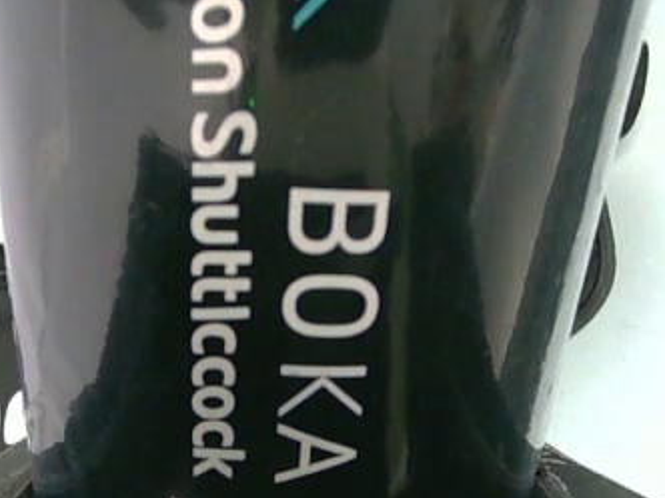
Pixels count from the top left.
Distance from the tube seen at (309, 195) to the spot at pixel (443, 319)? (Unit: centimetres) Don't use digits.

two centimetres

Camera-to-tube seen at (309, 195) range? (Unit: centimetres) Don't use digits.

seven centimetres

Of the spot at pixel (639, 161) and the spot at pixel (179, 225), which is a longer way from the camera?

the spot at pixel (639, 161)

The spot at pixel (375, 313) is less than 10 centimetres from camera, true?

yes

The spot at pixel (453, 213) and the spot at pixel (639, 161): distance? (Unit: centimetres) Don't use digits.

twenty-six centimetres

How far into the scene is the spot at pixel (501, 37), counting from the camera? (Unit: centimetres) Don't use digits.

seven centimetres

